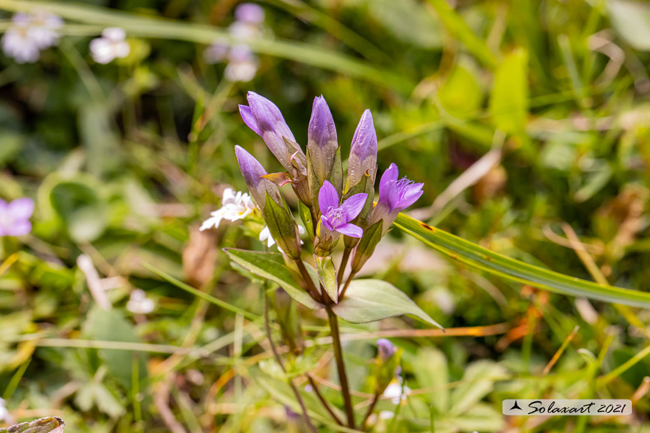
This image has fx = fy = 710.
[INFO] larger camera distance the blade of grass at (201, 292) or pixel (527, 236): pixel (527, 236)
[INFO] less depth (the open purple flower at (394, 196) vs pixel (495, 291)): the open purple flower at (394, 196)
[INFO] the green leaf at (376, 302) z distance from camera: 171 mm
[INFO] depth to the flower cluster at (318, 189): 161 mm
